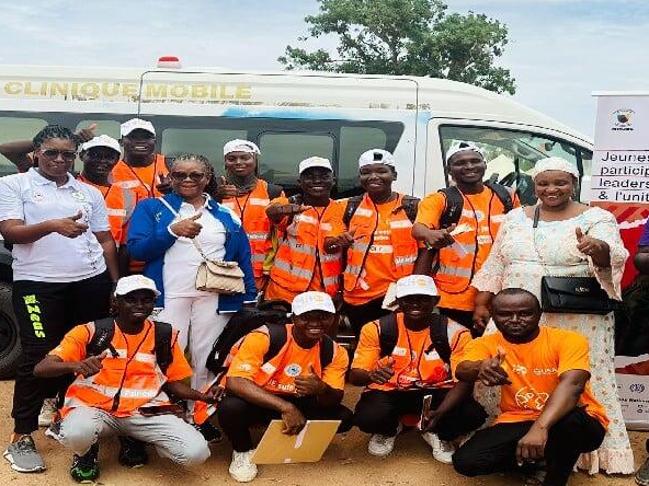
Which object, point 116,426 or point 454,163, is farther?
point 454,163

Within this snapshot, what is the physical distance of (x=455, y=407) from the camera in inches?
156

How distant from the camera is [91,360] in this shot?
142 inches

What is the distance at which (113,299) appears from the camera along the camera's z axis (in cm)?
390

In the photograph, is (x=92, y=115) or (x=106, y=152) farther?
(x=92, y=115)

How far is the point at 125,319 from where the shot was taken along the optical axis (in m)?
3.75

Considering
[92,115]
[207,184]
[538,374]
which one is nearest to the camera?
[538,374]

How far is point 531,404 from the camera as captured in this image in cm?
364

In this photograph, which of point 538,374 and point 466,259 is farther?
point 466,259

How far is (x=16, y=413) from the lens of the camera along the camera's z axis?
3.91 metres

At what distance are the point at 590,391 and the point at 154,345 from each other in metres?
2.16

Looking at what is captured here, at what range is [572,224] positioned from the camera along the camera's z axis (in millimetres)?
3825

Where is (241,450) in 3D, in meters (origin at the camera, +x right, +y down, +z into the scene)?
(-0.42, 1.05, 3.91)

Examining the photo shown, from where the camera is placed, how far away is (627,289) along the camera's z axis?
14.5ft

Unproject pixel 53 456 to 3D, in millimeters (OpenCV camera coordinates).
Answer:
(-1430, 1129, 4064)

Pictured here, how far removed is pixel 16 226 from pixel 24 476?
1241 mm

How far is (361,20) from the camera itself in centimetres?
2110

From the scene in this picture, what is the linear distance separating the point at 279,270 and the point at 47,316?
56.0 inches

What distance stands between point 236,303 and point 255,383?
544 millimetres

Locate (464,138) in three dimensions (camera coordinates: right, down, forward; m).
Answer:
(1.04, -0.78, 5.77)

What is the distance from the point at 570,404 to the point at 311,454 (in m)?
1.29

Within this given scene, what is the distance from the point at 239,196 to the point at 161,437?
1.66 meters

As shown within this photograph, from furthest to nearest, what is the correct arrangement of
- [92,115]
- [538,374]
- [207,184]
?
[92,115] > [207,184] > [538,374]
